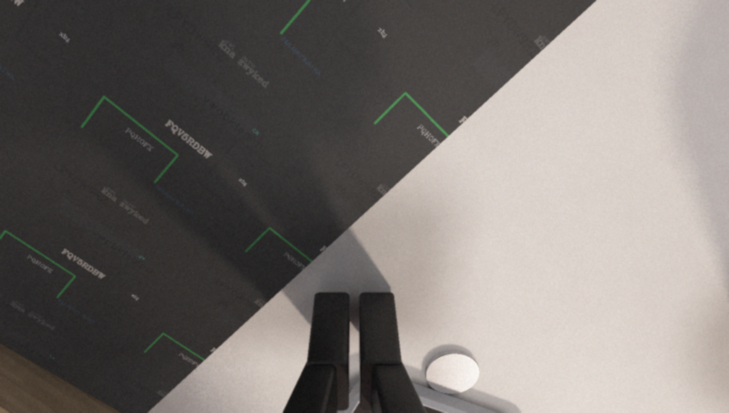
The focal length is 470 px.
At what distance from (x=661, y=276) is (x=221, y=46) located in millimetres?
144

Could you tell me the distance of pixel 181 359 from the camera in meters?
0.150

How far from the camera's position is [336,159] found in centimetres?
12.1

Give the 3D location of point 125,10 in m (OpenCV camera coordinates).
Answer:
(-0.053, -0.044, 0.106)

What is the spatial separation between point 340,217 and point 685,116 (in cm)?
9.6

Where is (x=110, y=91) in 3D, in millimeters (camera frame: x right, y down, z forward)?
(-61, -27, 114)

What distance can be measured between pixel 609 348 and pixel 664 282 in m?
0.029

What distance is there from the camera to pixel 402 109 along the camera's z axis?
11.5 cm

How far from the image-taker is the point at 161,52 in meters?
0.110

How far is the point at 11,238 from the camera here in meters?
0.131

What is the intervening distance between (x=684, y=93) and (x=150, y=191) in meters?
0.142

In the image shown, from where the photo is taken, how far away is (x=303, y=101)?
0.115 metres

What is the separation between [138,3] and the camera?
10.5 cm

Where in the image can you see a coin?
[452, 372]

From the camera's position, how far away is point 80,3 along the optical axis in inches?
4.14

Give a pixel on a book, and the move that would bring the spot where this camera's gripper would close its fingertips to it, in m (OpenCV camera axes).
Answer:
(213, 158), offset (-0.035, -0.047, -0.033)
